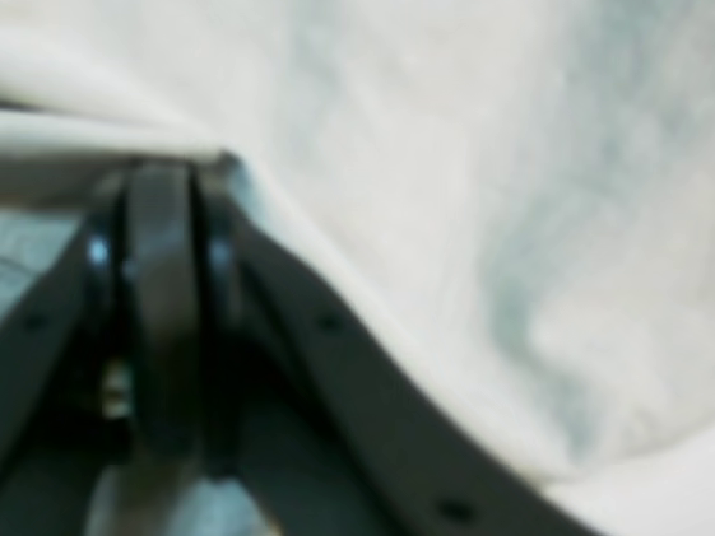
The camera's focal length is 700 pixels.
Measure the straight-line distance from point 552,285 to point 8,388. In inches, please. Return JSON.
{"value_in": 4.0}
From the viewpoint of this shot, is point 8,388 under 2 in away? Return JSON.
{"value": false}
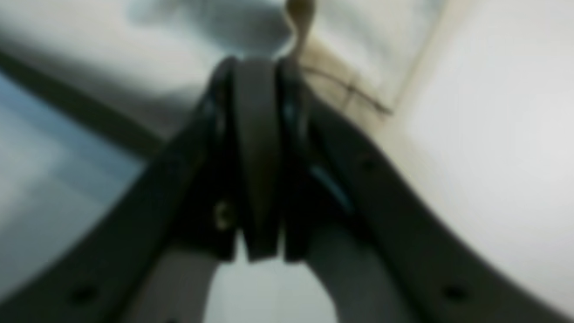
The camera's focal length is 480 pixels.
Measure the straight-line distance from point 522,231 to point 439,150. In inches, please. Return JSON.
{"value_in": 1.6}
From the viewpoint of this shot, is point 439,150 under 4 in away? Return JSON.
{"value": false}
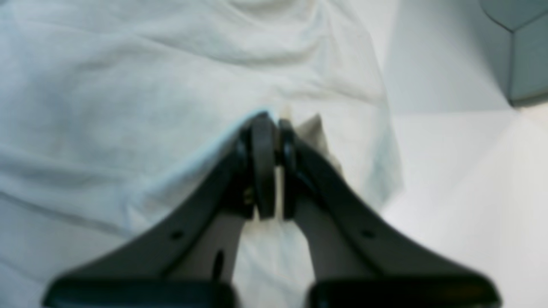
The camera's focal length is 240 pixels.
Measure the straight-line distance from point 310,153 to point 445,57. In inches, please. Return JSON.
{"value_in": 11.7}
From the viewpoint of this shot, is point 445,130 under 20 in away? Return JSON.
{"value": true}
